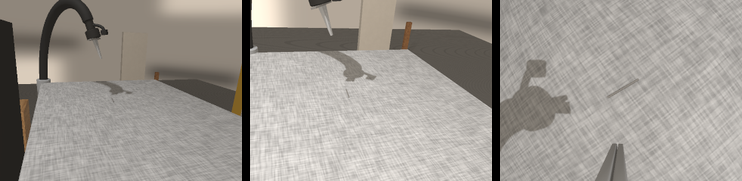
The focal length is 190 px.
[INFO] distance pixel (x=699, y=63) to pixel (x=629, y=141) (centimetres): 18.8
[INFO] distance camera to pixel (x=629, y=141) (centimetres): 31.5
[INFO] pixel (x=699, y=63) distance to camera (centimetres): 31.5
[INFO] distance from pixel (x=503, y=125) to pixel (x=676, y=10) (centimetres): 43.4
